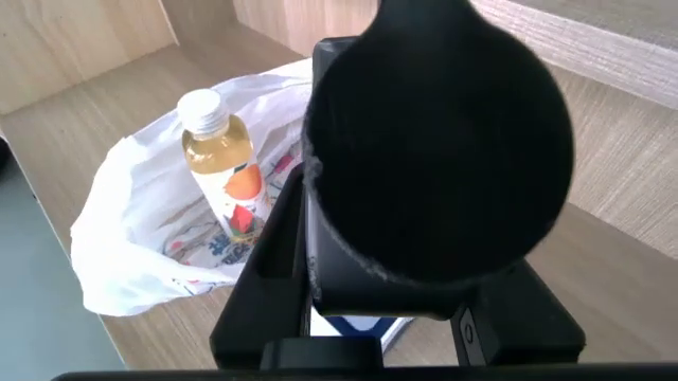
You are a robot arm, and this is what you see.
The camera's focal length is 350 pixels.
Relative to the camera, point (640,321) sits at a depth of 349 mm.
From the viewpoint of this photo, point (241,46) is 716 mm away.
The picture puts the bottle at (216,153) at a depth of 307 mm.
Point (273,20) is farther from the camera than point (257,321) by 608 mm.
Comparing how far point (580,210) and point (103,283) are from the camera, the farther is point (580,210).
